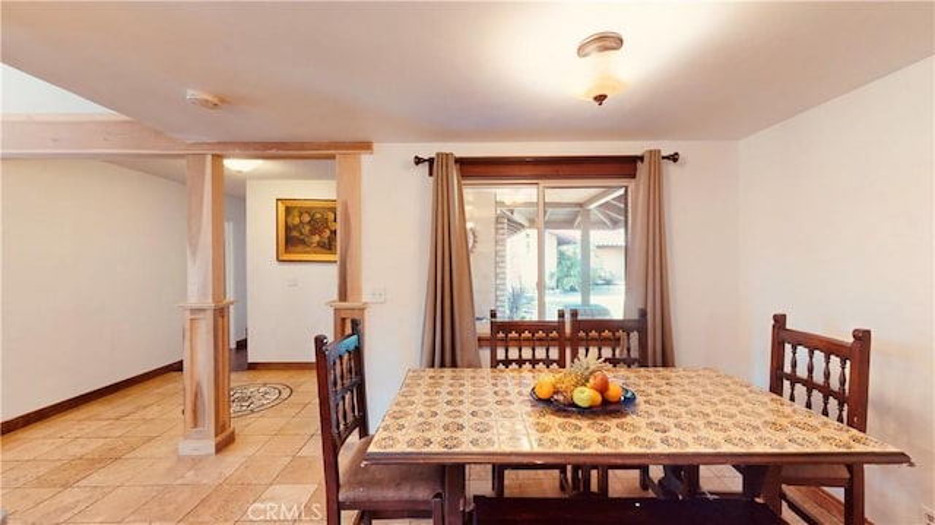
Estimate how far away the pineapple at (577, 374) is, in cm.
153.8
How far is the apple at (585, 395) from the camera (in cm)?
144.1
